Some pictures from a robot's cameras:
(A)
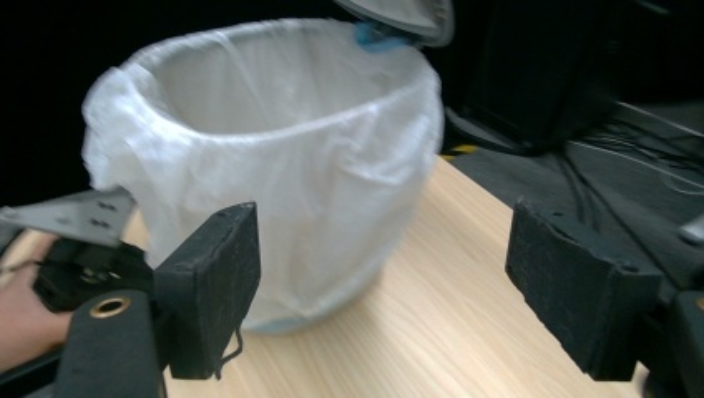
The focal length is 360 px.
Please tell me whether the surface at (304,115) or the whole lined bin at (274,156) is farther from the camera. surface at (304,115)
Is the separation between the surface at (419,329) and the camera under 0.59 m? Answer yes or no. Yes
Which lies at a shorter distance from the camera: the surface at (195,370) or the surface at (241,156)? surface at (195,370)
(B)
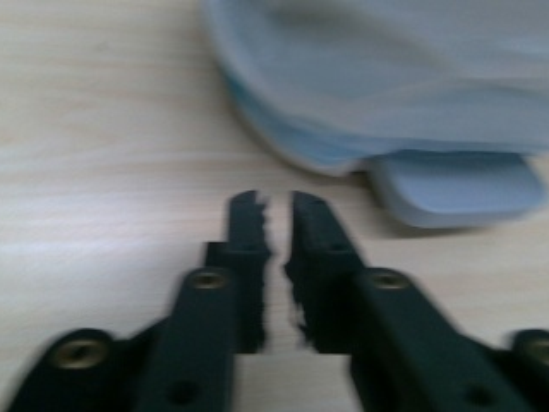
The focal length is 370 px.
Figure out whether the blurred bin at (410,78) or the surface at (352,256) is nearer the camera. surface at (352,256)
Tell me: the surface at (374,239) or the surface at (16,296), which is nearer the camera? surface at (16,296)
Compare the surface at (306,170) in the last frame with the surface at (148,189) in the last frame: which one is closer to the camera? surface at (148,189) in the last frame
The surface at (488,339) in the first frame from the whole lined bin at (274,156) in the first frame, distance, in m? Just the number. 0.300
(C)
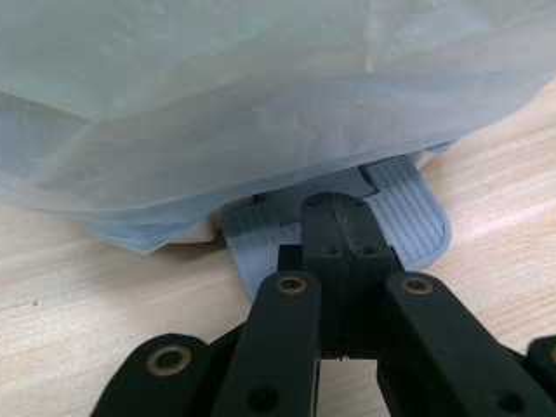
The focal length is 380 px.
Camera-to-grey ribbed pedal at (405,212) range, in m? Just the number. 0.128
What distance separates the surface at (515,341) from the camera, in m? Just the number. 0.107
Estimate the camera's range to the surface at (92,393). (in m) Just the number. 0.111
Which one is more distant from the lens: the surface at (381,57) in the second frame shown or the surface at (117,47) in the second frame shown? surface at (117,47) in the second frame shown
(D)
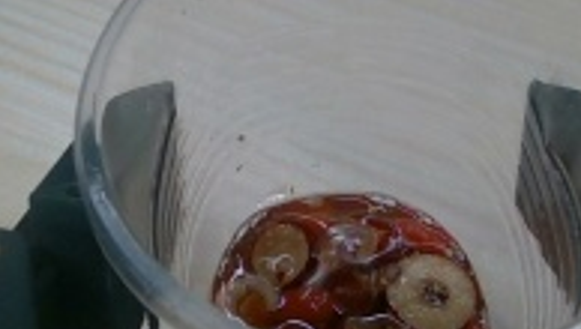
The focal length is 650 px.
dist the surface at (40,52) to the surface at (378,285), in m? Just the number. 0.154
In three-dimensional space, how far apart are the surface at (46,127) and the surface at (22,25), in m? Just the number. 0.048
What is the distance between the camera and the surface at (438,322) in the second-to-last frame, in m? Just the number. 0.061
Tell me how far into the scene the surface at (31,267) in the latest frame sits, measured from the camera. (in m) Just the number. 0.067
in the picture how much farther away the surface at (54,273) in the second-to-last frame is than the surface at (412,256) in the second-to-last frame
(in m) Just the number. 0.028
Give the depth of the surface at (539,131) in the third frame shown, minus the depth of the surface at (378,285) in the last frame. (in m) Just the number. 0.062
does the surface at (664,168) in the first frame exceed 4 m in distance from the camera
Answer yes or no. No
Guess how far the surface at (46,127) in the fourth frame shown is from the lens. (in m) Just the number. 0.190
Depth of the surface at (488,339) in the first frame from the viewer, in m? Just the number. 0.368
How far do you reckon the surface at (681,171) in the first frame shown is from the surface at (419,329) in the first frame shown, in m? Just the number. 2.002
